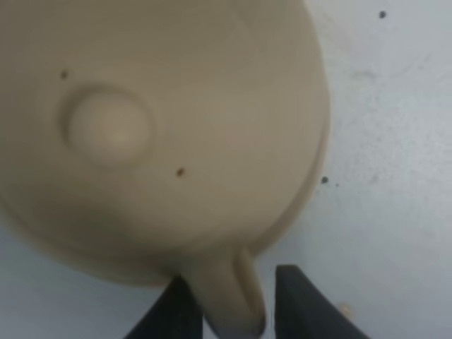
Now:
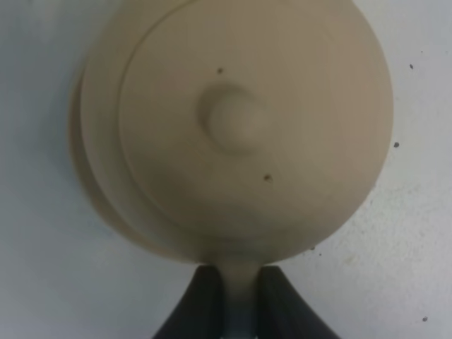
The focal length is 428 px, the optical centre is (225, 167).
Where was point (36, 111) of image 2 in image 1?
out of view
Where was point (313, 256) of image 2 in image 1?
[330, 190]
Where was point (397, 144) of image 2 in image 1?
[383, 13]
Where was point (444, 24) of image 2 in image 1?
out of view
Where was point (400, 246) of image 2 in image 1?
[432, 140]
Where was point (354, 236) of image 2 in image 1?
[370, 147]
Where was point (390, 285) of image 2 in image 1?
[436, 191]
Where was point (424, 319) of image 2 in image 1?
out of view
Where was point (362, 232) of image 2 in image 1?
[379, 139]
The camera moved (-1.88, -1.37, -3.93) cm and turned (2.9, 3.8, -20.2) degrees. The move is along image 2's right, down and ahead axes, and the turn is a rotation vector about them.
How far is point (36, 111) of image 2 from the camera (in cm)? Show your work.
Same point in image 1: out of view, so can't triangulate
Estimated depth ≈ 17.9 cm
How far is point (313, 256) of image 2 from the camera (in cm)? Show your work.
Same point in image 1: (330, 190)
Lens distortion: small
With the camera's turn undone = (330, 190) rotated by (-2.9, -3.8, 20.2) degrees = (283, 241)
Parallax in x = 283 − 313 = -30 px
Pixels from centre = 283 − 225 = 58 px
Depth = (focal length × move right − pixels from centre × move ahead) / parallax = (428 × (-1.88) − 58 × (-3.93)) / (-30) = (-804.64 − (-227.94)) / (-30) = -576.7 / (-30) = 19.2 cm
